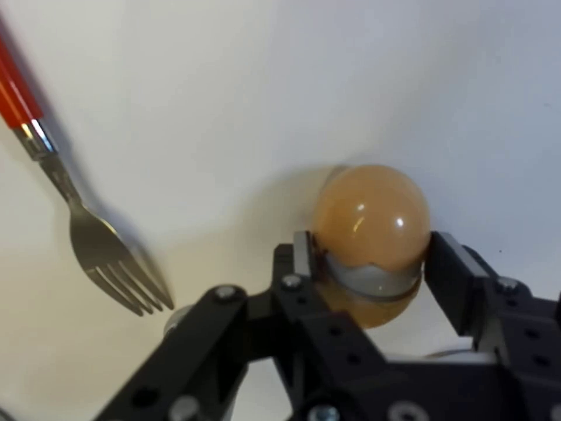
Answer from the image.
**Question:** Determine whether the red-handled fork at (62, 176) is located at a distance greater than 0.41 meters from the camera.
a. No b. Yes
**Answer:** a

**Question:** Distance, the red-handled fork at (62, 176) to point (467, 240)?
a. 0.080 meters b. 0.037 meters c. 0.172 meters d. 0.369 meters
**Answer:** c

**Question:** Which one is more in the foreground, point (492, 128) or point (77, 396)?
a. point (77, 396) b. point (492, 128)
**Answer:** b

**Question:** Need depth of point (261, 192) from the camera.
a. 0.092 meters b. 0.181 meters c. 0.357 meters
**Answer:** b

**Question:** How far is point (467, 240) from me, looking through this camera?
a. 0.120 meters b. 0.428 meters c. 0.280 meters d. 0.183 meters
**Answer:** d

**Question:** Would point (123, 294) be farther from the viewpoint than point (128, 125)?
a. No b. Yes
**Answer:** b

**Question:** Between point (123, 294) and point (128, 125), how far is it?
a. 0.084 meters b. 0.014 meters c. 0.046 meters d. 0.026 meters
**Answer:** a

